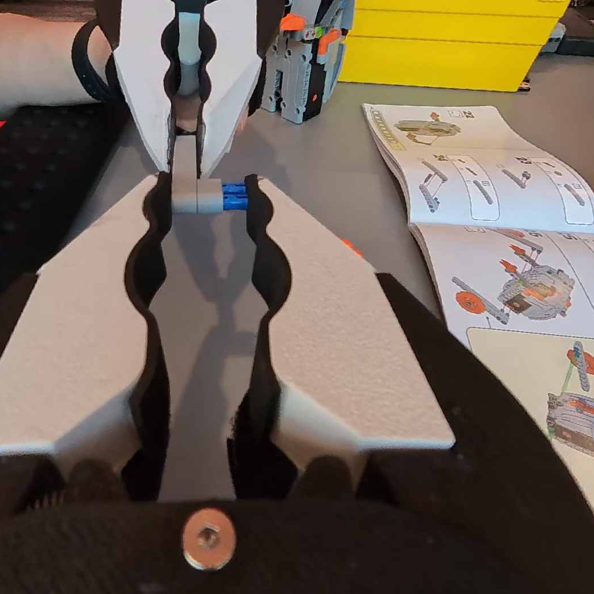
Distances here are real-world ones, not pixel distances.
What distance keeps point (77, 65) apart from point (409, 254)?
11.11 inches

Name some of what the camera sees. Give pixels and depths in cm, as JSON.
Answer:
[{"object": "open building-kit instruction booklet", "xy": [547, 311], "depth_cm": 28.4}, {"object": "yellow parts bin", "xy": [440, 15], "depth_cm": 42.1}]

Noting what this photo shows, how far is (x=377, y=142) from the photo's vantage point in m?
0.393

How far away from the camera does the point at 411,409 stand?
76 millimetres

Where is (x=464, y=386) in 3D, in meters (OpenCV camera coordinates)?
(0.024, 0.012, 0.080)

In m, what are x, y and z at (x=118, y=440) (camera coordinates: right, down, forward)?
(-0.028, 0.021, 0.071)

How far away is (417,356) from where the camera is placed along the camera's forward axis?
0.274 ft

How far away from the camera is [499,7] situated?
416mm

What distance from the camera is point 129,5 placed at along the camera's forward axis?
0.592 feet

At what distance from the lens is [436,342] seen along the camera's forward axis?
0.283ft

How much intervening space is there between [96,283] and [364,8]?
1.433ft

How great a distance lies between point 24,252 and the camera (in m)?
0.240

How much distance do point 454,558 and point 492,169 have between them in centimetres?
34.1

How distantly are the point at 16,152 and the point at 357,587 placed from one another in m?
0.354

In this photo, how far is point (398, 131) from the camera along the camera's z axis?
1.329 ft
